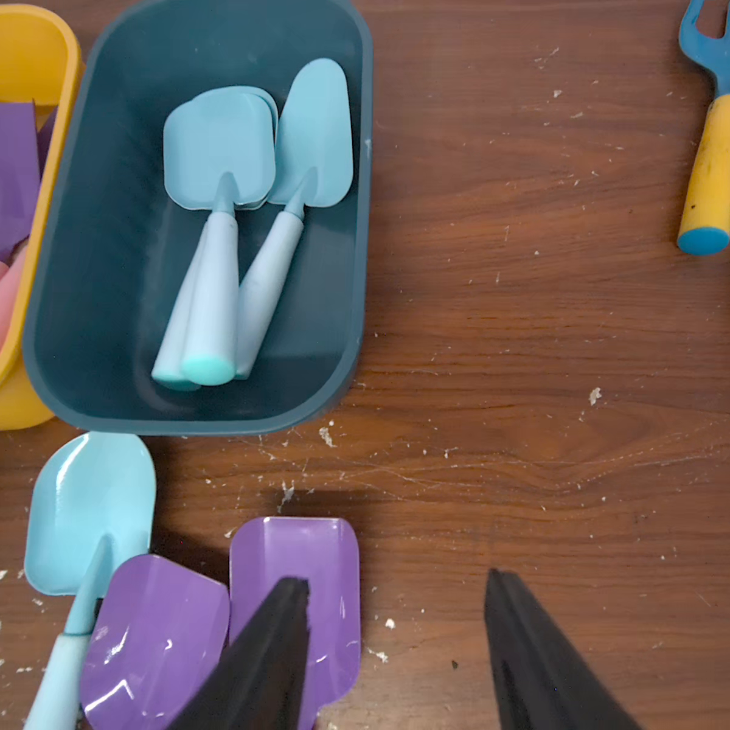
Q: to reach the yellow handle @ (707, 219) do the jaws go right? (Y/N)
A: Y
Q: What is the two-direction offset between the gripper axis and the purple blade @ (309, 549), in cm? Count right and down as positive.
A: -4.2, 9.0
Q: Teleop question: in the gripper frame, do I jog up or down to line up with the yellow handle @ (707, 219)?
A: up
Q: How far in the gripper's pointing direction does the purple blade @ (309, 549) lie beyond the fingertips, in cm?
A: 9.3
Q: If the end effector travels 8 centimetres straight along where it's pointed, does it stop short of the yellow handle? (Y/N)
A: Y
